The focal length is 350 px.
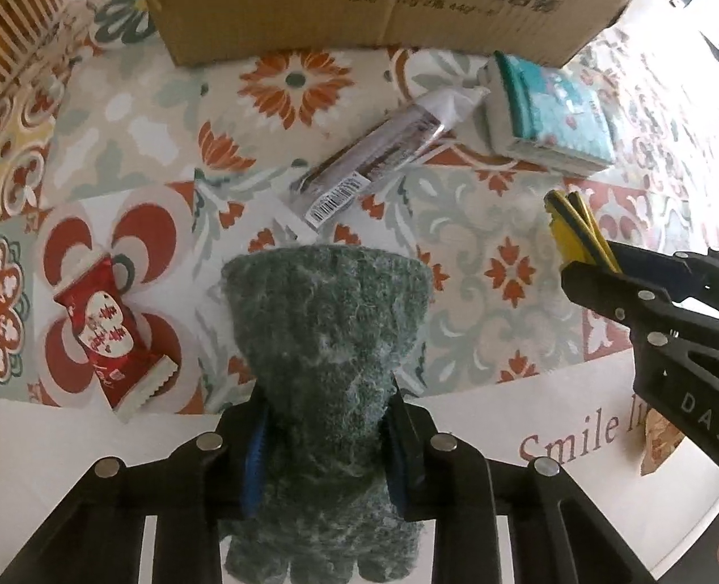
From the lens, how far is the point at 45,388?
111mm

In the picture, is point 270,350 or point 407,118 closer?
point 270,350

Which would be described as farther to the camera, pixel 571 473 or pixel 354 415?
pixel 571 473

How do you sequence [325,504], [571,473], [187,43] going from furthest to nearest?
[571,473]
[187,43]
[325,504]

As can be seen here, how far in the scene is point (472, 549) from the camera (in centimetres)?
4.6

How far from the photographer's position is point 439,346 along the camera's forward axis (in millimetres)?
142

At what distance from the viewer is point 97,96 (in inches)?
4.91

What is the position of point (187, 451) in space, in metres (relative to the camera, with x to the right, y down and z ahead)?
(-0.039, 0.037, 0.067)

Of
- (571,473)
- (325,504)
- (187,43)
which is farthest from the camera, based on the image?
(571,473)

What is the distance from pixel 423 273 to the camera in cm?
10.6

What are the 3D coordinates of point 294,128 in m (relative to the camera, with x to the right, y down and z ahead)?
(-0.027, -0.072, 0.139)

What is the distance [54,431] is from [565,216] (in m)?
0.254

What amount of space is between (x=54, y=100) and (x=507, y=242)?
261 mm

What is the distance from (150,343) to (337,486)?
95 mm

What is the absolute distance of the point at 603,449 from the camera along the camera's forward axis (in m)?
0.154

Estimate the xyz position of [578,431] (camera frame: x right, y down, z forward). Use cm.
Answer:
(12.1, 7.5, 15.2)

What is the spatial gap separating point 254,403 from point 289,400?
0.47 inches

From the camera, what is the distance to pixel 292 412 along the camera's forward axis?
0.278ft

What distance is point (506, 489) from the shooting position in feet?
0.217

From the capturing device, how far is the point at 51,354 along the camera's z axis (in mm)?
113

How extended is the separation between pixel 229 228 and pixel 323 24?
0.338 ft

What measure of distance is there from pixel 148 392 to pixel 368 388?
91 mm
